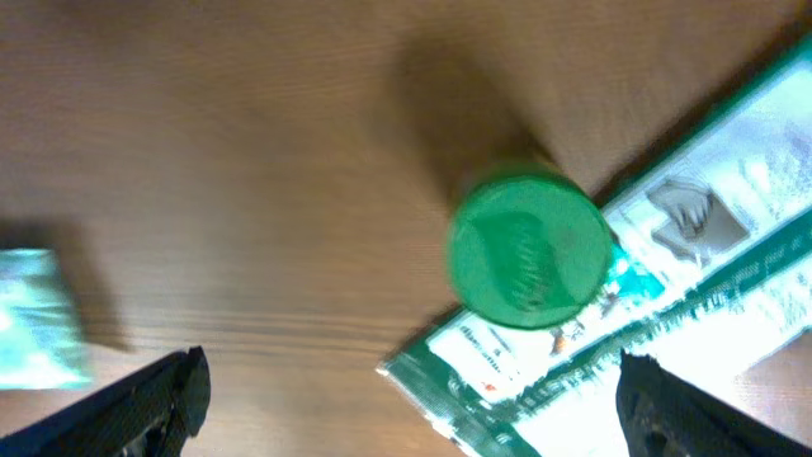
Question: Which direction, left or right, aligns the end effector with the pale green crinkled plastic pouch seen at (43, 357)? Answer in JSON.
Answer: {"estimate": "left"}

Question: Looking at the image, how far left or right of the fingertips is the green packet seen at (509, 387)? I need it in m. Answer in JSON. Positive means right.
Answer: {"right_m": 0.069}

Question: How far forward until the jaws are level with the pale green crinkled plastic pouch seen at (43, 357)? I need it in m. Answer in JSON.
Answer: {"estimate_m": 0.168}

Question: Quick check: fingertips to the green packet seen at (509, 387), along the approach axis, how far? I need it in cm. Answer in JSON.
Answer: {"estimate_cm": 12.8}

